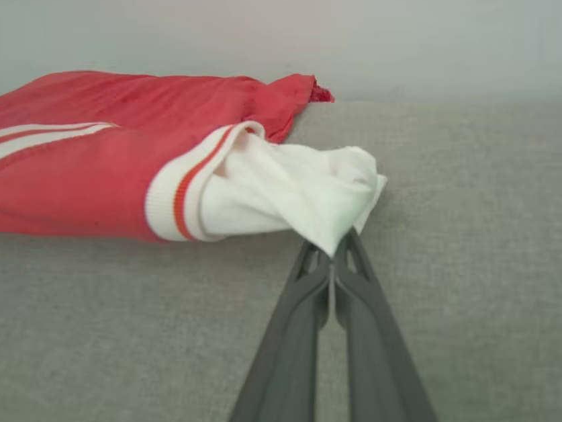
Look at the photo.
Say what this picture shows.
My gripper's dark jaws are at the tip of white fabric coming out of a red and white garment on a grey surface.
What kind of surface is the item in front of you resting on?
A plain grey surface
Identify the one closer to the camera: the point at (533,255) or the pale wall near (505,35).
The point at (533,255)
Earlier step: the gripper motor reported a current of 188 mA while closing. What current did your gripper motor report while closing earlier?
188 mA
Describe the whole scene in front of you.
A red piece of clothing with white stripes lies on a plain grey surface, with a pale background behind it. White fabric sticks out from its striped, banded opening. The dark jaws of my gripper reach in from the bottom and meet the tip of the white fabric.
